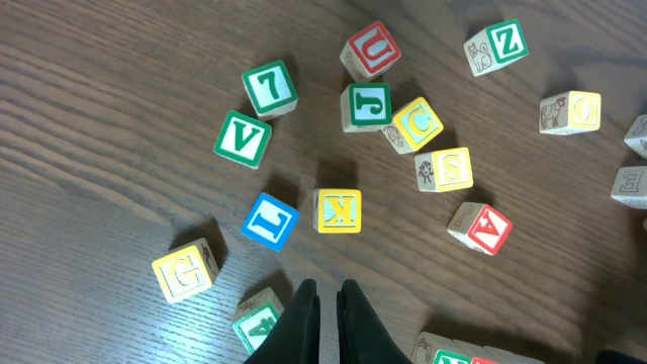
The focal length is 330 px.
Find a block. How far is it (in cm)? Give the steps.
Location: (185, 269)
Edges: (176, 247), (196, 293)
Apparent size = √((196 − 176)² + (293 − 247)²) = 50 px
Actual size ≈ 3.2 cm
Depth = focal length × actual size ÷ apparent size = 330 × 3.2 ÷ 50 = 21.1 cm
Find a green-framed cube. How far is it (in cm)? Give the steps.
Location: (365, 100)
Edges: (341, 108), (390, 105)
Apparent size = √((390 − 341)² + (108 − 105)²) = 49 px
Actual size ≈ 3.6 cm
Depth = focal length × actual size ÷ apparent size = 330 × 3.6 ÷ 49 = 24.2 cm
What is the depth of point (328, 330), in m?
0.257
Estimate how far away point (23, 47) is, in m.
0.223
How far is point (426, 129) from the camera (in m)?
0.238
